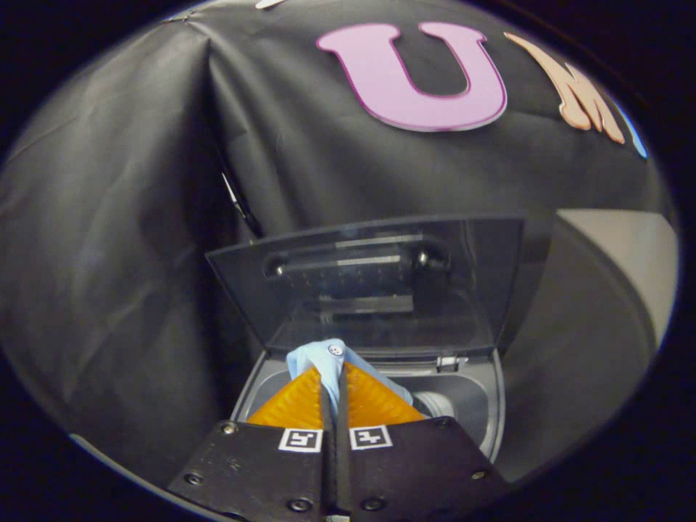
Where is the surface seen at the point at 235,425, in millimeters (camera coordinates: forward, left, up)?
(57, 40, -67)

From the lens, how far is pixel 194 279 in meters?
0.303

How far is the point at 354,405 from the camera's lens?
8.6 cm

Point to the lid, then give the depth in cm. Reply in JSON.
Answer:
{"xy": [367, 283], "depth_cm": 23.8}

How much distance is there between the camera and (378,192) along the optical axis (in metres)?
0.414

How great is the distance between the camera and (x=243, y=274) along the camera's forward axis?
264mm

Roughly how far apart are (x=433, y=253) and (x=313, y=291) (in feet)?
0.444

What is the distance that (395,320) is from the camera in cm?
26.4

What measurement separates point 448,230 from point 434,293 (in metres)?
0.079

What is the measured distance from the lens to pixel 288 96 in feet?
1.027

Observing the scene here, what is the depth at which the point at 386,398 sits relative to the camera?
0.299ft

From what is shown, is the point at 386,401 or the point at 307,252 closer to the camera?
the point at 386,401

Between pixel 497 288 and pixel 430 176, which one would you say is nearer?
pixel 497 288

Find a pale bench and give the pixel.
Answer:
(628,254)

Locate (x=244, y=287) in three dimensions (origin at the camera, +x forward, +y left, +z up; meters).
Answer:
(0.276, 0.129, -0.037)

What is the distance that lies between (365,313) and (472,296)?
0.399 feet

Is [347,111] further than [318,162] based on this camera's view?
No

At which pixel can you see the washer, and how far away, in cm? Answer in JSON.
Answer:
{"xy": [483, 406], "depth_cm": 18.4}

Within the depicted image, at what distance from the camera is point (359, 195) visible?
426 millimetres

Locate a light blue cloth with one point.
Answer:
(331,360)

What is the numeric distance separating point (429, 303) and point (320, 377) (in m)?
0.164
